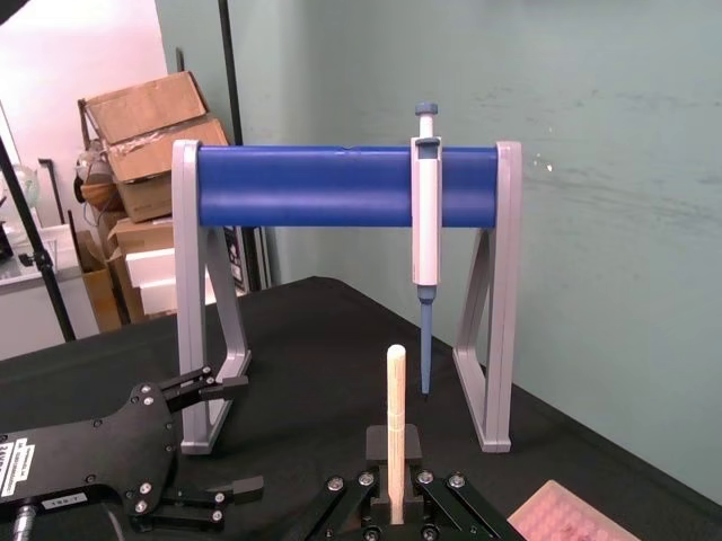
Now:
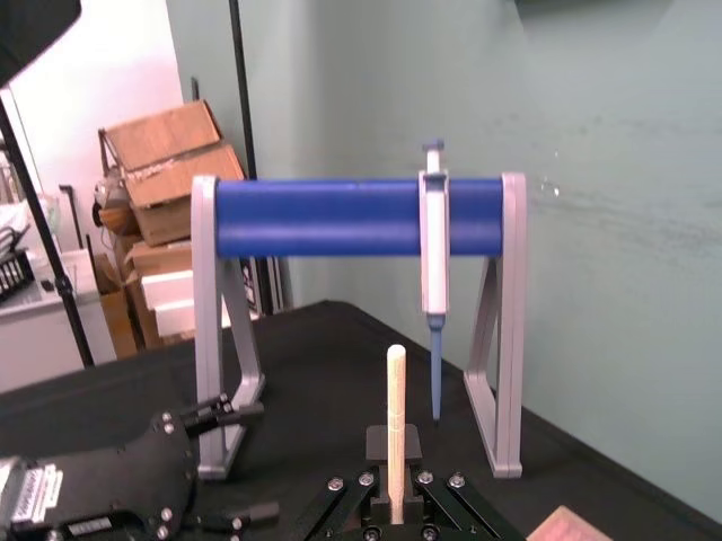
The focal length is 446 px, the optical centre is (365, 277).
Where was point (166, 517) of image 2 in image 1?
[145, 491]
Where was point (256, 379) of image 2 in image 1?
[242, 353]
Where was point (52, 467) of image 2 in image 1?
[23, 440]
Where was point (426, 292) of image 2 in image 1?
[417, 263]
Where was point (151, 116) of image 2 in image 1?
[134, 87]
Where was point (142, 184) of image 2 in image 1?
[125, 158]
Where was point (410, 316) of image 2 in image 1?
[399, 292]
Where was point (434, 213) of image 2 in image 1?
[427, 180]
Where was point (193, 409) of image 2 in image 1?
[175, 382]
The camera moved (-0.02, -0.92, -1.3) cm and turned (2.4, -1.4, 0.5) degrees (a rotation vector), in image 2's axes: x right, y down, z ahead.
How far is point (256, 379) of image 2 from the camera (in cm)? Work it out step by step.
Same point in image 1: (242, 353)
Lens distortion: small
Without the rotation = (242, 353) rotated by (-2.4, 1.4, -0.5) degrees = (253, 373)
Disparity in y = 373 - 379 = -6 px, too small to triangulate
Depth: about 54.6 cm
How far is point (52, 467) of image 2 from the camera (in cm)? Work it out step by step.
Same point in image 1: (23, 440)
Lens distortion: small
Without the rotation = (23, 440) rotated by (-2.4, 1.4, -0.5) degrees = (36, 461)
Disparity in x = 36 - 52 = -16 px
Pixels from centre = 36 - 365 = -329 px
Depth = (focal length * move right - pixels from centre * move ahead) / disparity = (446 * (-0.02) - (-329) * (-1.3)) / (-16) = (-8.92 - 427.7) / (-16) = -436.62 / (-16) = 27.3 cm
